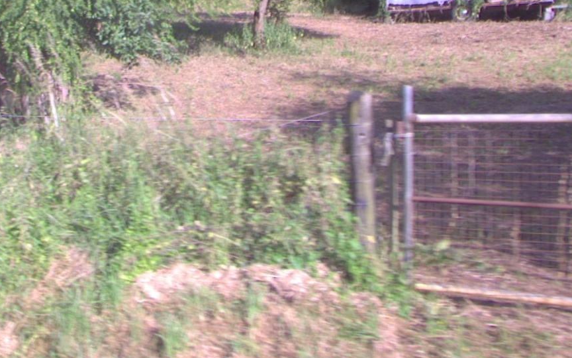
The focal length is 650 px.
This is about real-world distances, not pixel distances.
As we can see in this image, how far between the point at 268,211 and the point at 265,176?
265 mm

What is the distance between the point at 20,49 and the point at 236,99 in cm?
558

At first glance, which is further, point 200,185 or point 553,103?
point 553,103

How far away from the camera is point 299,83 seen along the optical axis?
1420cm

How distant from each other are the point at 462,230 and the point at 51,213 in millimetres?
3581

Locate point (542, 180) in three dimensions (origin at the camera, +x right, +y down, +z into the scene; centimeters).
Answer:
(272, -2, 776)

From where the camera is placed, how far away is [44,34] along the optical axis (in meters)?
8.24

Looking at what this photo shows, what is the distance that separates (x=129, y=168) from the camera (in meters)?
5.00

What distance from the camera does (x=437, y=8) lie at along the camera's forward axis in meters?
21.6

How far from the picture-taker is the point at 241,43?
17927 mm

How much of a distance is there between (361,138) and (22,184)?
225 inches

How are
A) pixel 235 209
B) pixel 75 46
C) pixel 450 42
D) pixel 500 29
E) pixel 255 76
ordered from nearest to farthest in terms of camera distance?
pixel 235 209 → pixel 75 46 → pixel 255 76 → pixel 450 42 → pixel 500 29

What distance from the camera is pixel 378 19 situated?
2224 cm

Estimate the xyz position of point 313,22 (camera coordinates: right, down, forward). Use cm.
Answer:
(93, -519, 2262)

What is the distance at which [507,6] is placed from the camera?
21.0 metres

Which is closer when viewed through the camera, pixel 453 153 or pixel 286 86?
pixel 453 153

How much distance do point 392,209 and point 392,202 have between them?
7cm

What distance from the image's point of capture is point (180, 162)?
503 cm

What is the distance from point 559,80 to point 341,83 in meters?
3.97

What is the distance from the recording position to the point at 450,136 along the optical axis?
9.96 meters

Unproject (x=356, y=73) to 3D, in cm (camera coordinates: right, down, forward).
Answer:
(155, -230, 1505)

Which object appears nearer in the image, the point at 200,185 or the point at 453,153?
the point at 200,185

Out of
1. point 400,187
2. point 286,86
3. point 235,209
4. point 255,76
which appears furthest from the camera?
point 255,76
